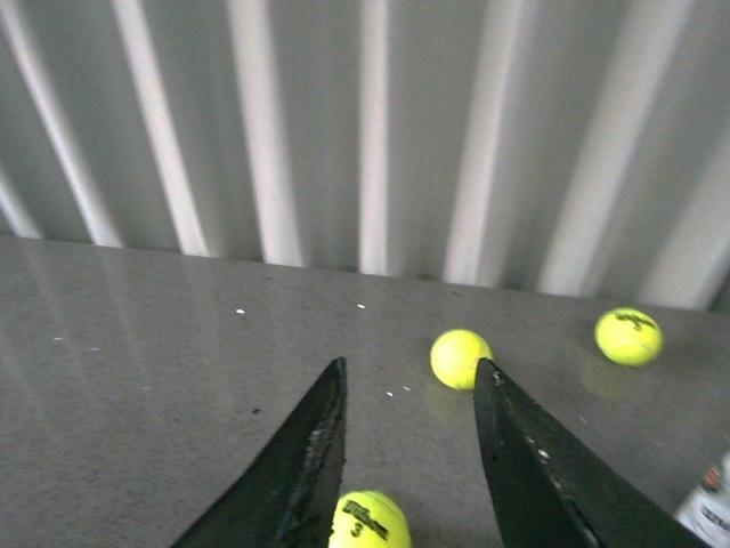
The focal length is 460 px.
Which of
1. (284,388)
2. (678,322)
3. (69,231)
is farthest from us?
(69,231)

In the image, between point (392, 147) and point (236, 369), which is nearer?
point (236, 369)

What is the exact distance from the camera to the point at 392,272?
70.8 centimetres

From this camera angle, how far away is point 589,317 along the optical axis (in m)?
0.645

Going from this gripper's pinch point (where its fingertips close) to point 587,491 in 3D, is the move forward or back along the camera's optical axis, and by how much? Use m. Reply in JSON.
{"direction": "back", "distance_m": 0.038}

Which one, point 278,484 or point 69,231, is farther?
point 69,231

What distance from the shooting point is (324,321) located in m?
0.626

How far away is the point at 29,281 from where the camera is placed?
0.696 m

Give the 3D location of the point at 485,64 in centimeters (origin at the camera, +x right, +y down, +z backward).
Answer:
(13.8, -24.7, -51.8)

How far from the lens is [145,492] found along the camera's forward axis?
1.356ft

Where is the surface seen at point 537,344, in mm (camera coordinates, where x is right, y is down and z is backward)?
(227, 83, -595)

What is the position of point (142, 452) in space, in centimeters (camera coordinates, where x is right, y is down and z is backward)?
(-22.1, 17.0, -44.8)

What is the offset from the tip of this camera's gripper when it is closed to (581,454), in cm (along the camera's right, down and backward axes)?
(2.5, 0.6, 3.1)

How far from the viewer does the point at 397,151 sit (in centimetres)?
59.5

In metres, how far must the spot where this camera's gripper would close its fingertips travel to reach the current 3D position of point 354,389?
0.434

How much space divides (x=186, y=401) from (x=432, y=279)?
39.5 centimetres

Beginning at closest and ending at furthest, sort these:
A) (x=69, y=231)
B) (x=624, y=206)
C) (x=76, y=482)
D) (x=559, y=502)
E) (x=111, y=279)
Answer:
(x=559, y=502)
(x=76, y=482)
(x=624, y=206)
(x=111, y=279)
(x=69, y=231)

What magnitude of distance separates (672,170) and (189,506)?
651mm

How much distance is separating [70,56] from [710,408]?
2.969ft

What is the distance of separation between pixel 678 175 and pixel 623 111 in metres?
0.116

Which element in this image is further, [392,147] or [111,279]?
[111,279]

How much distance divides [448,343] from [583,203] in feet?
0.889

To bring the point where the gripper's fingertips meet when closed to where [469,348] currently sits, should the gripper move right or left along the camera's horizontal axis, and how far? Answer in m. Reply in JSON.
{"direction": "right", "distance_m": 0.105}

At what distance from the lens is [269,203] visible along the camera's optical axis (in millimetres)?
676

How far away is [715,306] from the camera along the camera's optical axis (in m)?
0.659

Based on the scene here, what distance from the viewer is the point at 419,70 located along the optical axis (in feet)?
1.762

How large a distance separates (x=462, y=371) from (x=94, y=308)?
0.514m
